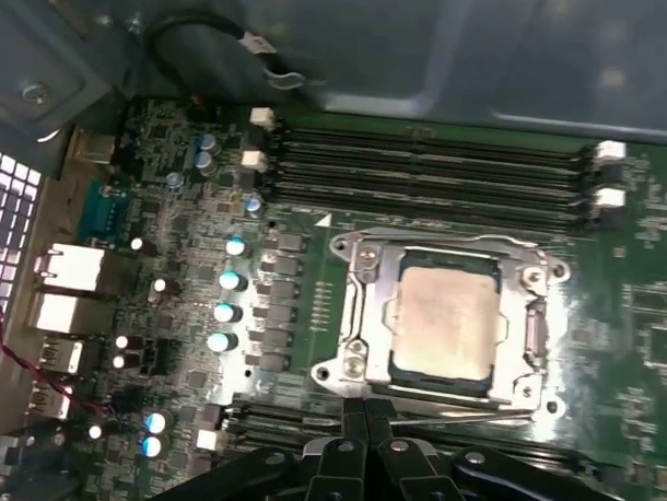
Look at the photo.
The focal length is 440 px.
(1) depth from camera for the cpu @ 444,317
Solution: 17.8 centimetres
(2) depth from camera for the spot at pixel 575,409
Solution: 17.5 centimetres
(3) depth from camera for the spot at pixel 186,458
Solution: 18.2 centimetres
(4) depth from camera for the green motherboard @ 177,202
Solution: 20.5 centimetres
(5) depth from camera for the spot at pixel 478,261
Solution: 18.4 centimetres
